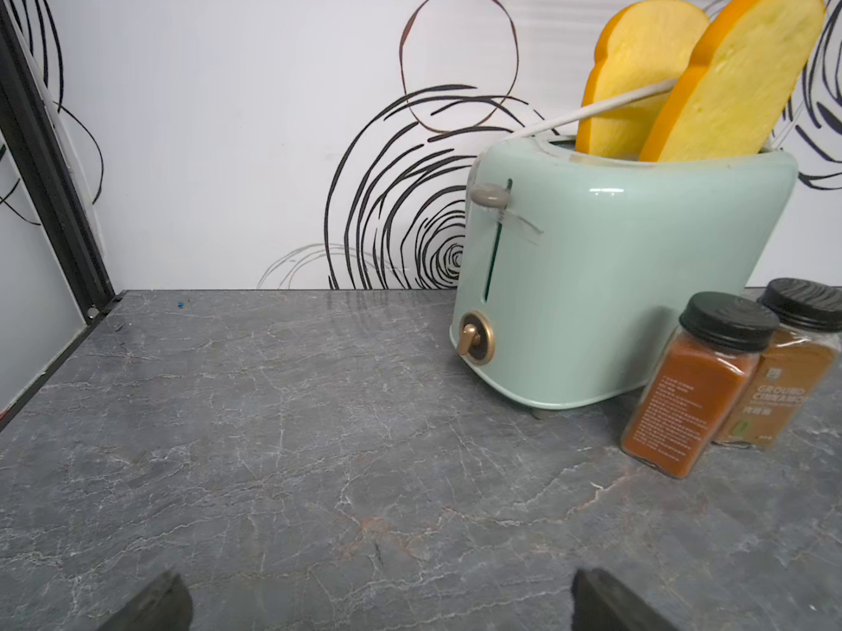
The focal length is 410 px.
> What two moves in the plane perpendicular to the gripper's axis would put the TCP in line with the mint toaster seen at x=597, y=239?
right 0.12m, up 0.04m
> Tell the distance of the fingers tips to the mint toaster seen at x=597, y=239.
about 0.21m
